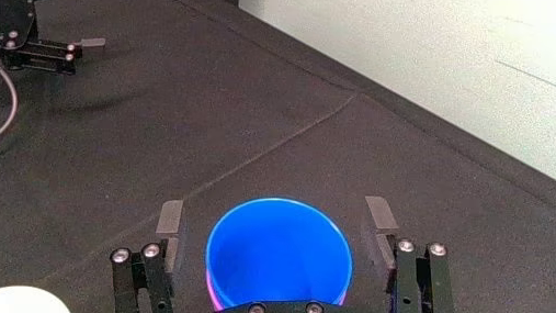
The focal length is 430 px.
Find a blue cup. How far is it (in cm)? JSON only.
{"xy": [278, 253], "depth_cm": 22.8}
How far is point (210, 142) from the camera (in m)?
0.388
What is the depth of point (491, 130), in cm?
66.3
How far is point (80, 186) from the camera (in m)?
0.339
